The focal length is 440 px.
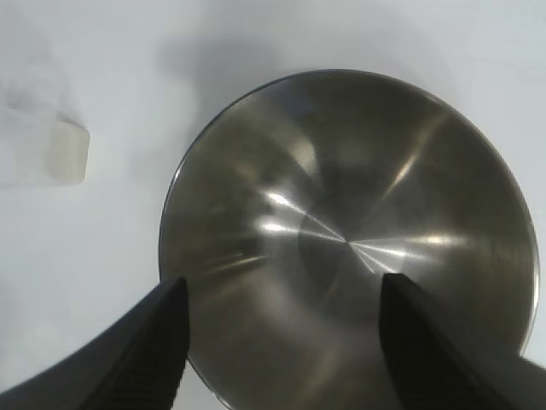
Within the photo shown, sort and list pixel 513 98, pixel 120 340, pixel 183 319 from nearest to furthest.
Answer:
pixel 120 340 → pixel 183 319 → pixel 513 98

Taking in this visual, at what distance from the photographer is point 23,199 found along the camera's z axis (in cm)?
34.9

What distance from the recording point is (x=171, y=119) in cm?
37.3

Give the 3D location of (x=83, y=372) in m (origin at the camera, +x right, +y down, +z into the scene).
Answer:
(-0.032, 0.030, 0.075)

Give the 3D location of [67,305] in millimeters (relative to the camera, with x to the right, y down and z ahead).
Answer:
(-163, 87, 346)

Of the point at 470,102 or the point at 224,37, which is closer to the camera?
the point at 470,102

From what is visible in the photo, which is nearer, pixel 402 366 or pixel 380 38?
pixel 402 366

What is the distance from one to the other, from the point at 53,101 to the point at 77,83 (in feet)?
0.096

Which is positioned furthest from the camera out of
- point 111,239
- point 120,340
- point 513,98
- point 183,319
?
point 111,239

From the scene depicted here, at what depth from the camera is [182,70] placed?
1.251ft

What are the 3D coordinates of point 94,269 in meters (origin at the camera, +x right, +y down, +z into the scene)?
(-0.145, 0.060, 0.353)

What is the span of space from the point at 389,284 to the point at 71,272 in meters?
0.311

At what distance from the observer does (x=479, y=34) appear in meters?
0.318

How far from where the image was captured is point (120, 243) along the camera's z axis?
353mm

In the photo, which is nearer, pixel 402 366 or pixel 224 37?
pixel 402 366

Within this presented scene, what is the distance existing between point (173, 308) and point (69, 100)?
362 millimetres

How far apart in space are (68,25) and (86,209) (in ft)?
0.612

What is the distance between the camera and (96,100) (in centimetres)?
39.7

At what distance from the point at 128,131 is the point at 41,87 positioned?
0.113 metres

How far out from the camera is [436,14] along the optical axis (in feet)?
1.074

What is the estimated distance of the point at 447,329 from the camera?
8.8 centimetres

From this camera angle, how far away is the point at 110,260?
1.157 ft

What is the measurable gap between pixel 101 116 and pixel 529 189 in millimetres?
345
